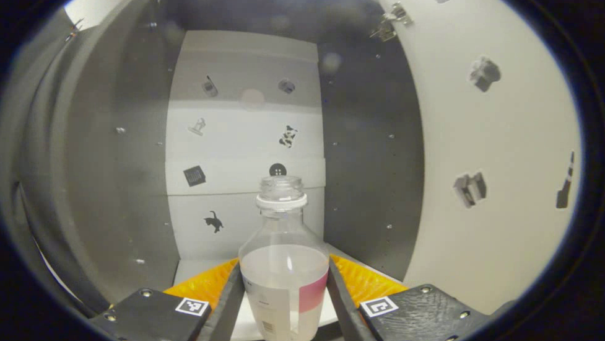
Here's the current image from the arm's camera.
- I want to know how far the open cabinet near column 243, row 138 is from the spot at column 322, row 196. In millimetres, please. Digits only.
= 246
- How far apart, point to point, are the spot at column 180, row 151 and the spot at column 179, row 142? In millimetres, please. Digits only.
= 21
- What distance is the open cabinet near column 243, row 138 from the camera at? In millimetres, please. Digits only.
= 401
- Depth-wise, the spot at column 257, row 307 or the spot at column 322, row 196: which comes first?
= spot at column 257, row 307
- Need depth of the spot at column 179, row 142 from the camera. In millimetres, please. Digits only.
= 342
- Which one is deeper in the image, the spot at column 331, row 44 or the spot at column 171, row 49?
= spot at column 331, row 44
- How do the spot at column 180, row 151 and the spot at column 339, row 129 compare, which is closer to the camera?
= spot at column 180, row 151
- Please estimate how far the spot at column 257, row 307 lies from the spot at column 331, row 44. In millimetres, please. Digits only.
= 557
